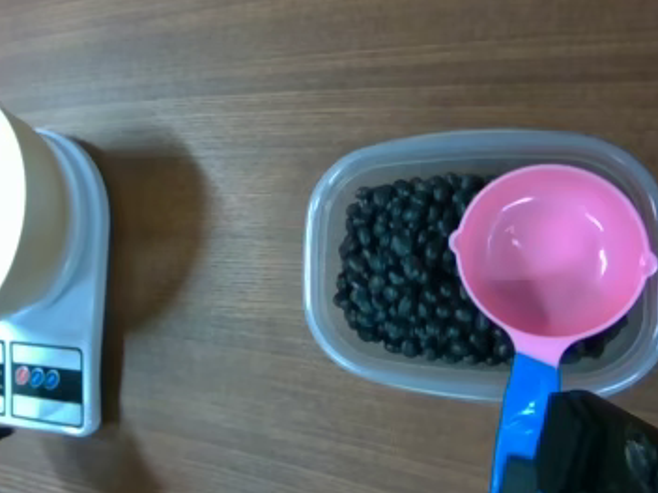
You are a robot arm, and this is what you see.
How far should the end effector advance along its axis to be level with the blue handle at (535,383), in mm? That'd be 125 mm.
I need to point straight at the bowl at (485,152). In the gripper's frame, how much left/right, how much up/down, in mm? To line the gripper up with the bowl at (485,152) in its own frame, it should move 101 mm right and 27 mm down.
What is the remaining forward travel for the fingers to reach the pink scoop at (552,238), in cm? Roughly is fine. Approx. 16 cm.
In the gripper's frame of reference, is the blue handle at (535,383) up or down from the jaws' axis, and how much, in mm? For the arm to point straight at the blue handle at (535,383), its up/down shift in the end effector's frame is 103 mm down.
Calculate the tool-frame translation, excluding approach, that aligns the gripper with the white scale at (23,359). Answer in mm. To center the white scale at (23,359) on the tool axis, the gripper moves 177 mm left and 217 mm down.
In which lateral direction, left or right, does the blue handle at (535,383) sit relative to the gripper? Right, no doubt.
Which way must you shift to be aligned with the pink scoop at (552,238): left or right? Right!
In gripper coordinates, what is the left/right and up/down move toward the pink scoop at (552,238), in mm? In the end effector's frame, pointing the fingers straight at the pink scoop at (552,238) calls for a shift of 125 mm right and 55 mm down.
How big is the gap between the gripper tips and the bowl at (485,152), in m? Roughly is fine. It's 0.22 m.
